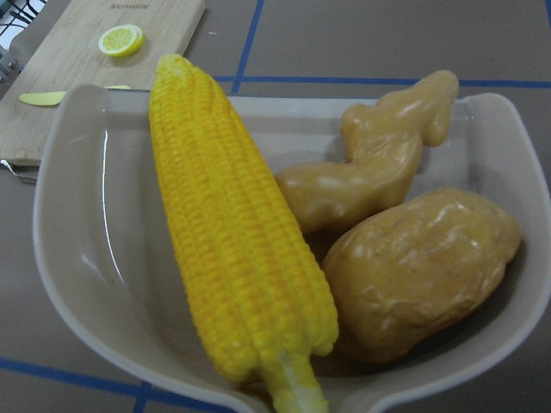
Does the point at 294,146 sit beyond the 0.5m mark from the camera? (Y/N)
N.
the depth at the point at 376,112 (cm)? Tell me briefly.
Relative to the camera, the point at 376,112 sits at a depth of 22.2cm.
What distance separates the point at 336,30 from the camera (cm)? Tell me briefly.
In camera coordinates, the point at 336,30 has a depth of 55.6cm.
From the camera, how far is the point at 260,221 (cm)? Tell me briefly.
The camera sees the point at 260,221 at a depth of 16.7cm.
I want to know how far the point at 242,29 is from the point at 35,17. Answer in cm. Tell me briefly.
Straight-line distance, the point at 242,29 to the point at 35,17: 37.5cm.
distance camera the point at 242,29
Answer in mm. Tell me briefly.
The estimated depth of the point at 242,29 from the camera is 590mm.
